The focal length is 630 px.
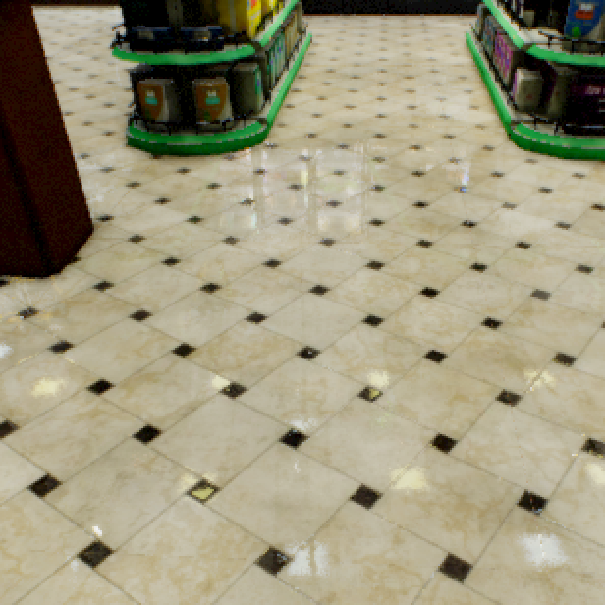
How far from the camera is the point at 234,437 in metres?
2.62

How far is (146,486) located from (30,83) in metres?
2.46

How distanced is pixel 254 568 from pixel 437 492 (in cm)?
75

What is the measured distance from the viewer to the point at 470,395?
2.78 m

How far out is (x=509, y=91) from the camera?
6589 mm

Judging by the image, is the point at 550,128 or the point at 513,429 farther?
the point at 550,128

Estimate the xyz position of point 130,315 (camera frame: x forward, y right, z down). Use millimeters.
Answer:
(3519, -919, 100)

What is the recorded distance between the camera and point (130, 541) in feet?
7.11

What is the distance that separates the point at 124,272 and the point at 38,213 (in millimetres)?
541

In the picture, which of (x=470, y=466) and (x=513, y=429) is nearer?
(x=470, y=466)

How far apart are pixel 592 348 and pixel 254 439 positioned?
1739 millimetres

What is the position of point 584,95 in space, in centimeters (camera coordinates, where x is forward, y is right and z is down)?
(528, 227, -160)

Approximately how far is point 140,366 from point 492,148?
3892 millimetres

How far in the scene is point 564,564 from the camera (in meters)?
1.96

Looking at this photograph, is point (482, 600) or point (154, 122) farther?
point (154, 122)

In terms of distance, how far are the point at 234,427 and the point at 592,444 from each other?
1.50 metres

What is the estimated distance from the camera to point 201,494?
235cm

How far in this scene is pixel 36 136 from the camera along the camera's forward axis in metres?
3.80

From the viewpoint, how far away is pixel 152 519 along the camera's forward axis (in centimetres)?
225

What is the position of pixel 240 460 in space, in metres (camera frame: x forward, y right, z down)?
(2.49, -0.25, 0.65)

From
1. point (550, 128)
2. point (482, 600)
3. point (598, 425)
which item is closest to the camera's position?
point (482, 600)

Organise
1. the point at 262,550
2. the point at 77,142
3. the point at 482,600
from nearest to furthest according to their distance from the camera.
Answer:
the point at 482,600
the point at 262,550
the point at 77,142

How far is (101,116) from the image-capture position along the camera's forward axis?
22.4 ft
